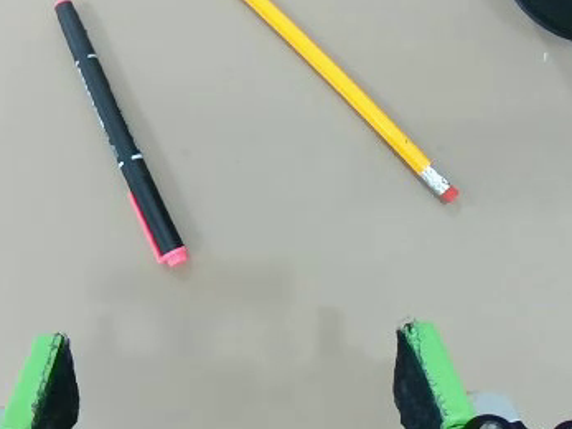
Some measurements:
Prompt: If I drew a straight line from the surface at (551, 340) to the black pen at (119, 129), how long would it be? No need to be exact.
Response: 21 centimeters

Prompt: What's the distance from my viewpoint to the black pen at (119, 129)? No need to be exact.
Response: 25 centimeters

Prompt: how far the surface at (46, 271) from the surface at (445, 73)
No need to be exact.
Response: 20 centimeters

